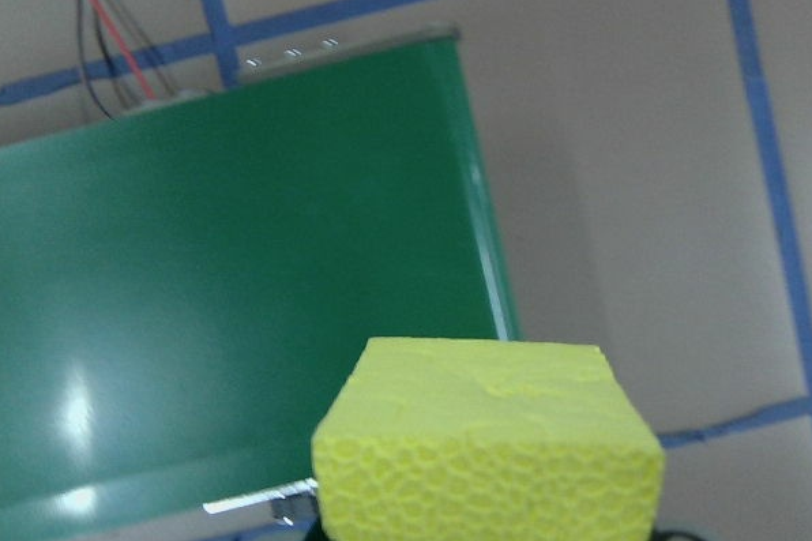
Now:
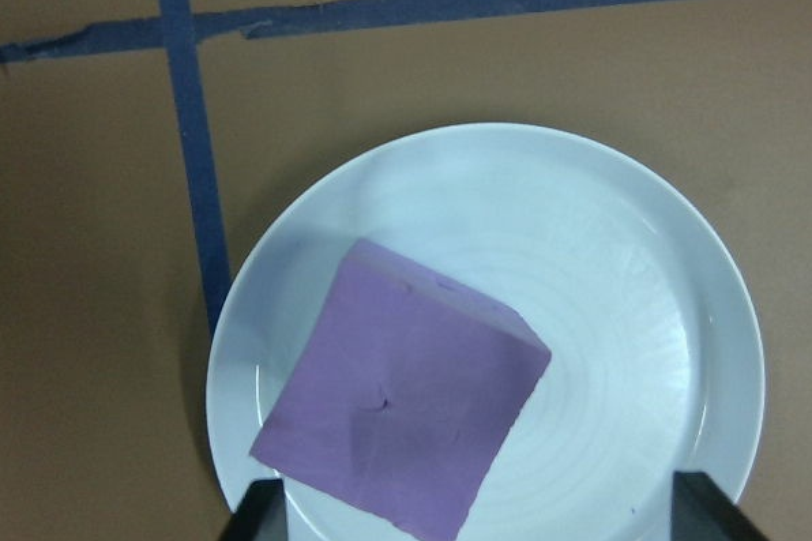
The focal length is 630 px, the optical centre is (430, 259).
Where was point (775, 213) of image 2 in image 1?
out of view
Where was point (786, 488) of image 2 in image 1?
out of view
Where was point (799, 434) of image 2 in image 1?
out of view
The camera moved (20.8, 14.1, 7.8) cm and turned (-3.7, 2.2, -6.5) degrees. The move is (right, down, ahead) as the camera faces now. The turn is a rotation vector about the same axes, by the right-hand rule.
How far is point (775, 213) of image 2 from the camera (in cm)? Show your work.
In image 1: out of view, so can't triangulate
Estimated depth ≈ 26.0 cm
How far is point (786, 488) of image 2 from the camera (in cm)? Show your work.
In image 1: out of view, so can't triangulate
Estimated depth ≈ 27.8 cm
